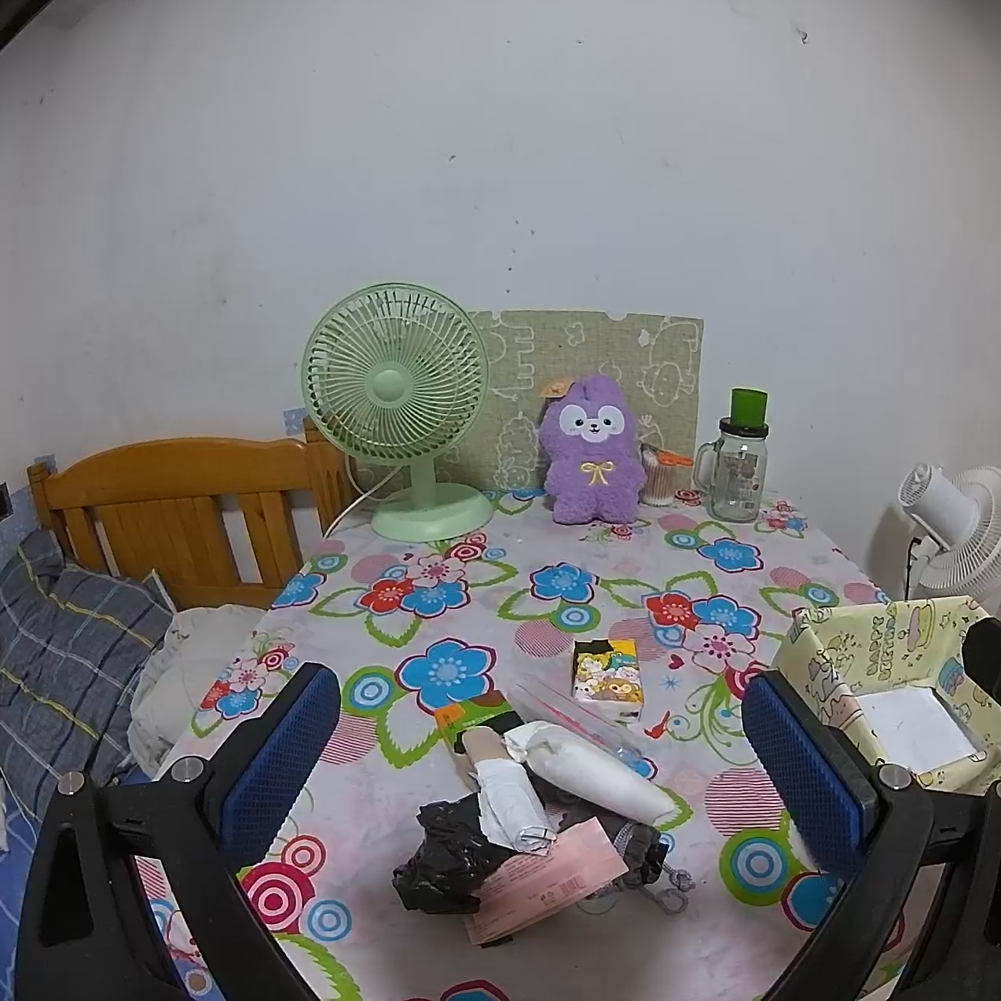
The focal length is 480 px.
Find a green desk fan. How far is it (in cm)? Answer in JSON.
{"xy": [399, 411], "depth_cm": 50.3}
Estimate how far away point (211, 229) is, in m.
0.57
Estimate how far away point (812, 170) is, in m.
0.55
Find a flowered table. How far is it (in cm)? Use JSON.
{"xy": [595, 562], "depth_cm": 56.0}
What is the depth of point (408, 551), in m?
0.59
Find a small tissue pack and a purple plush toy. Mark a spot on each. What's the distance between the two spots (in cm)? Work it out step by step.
Small tissue pack: at (607, 672), depth ≈ 35.4 cm
Purple plush toy: at (591, 463), depth ≈ 63.7 cm
Difference in the image plane ≈ 19.5 cm
Depth difference = 63.7 - 35.4 = 28.3 cm
Straight-line distance = sqrt(difference in the image plane^2 + depth difference^2) = sqrt(19.5^2 + 28.3^2) = 34.4 cm
